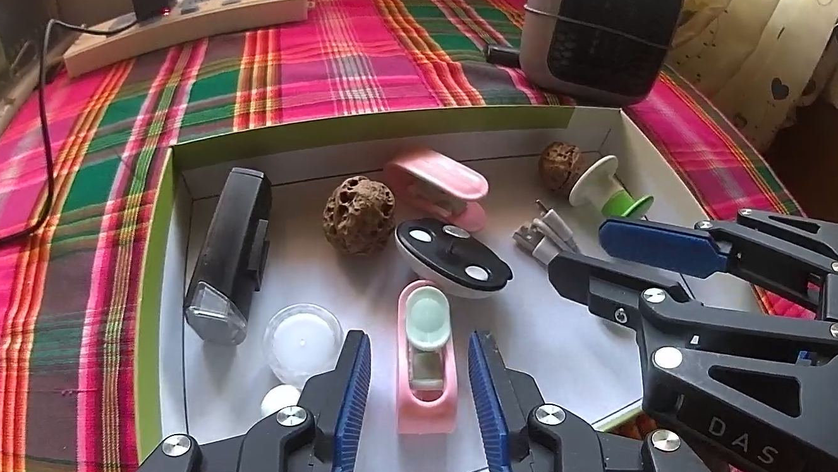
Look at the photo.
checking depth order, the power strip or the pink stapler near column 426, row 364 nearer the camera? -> the pink stapler
